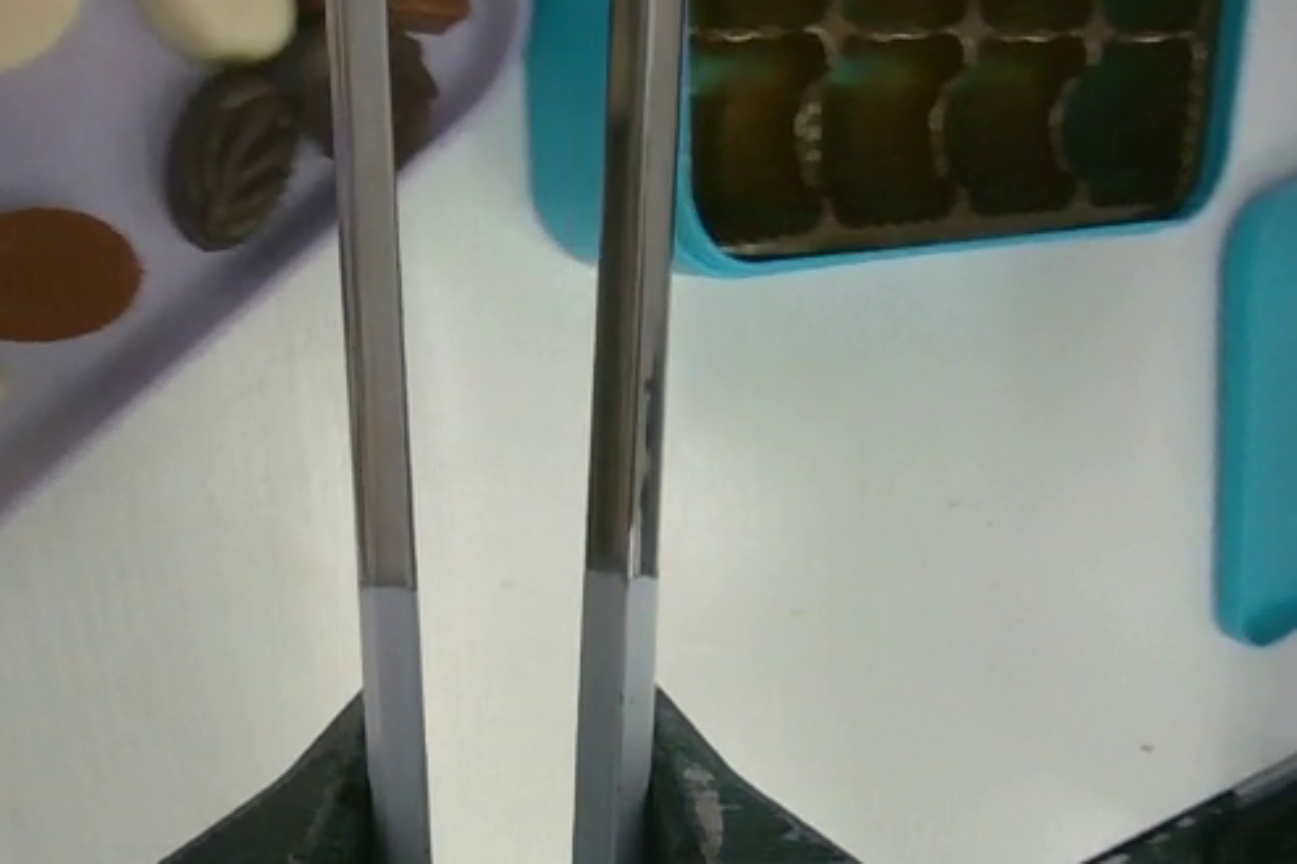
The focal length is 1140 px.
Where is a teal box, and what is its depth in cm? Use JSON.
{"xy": [962, 74], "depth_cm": 26.8}
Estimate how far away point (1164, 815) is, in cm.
48.3
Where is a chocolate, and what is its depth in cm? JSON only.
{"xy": [234, 140], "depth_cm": 22.1}
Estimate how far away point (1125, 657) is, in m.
0.439
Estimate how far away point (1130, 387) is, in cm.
39.8
